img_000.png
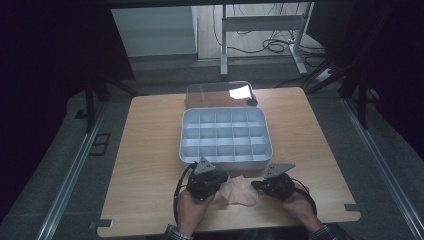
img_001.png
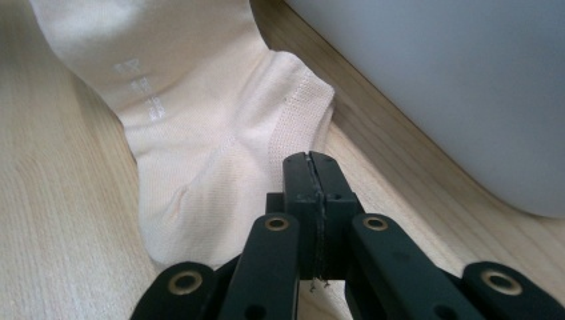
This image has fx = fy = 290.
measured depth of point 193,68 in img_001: 13 centimetres
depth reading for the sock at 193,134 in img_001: 12 centimetres
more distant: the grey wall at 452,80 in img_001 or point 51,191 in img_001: point 51,191 in img_001
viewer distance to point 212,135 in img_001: 12 centimetres
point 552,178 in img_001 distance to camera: 9 centimetres
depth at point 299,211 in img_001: 7 centimetres
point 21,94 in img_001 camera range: 16 centimetres
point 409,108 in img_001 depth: 13 centimetres
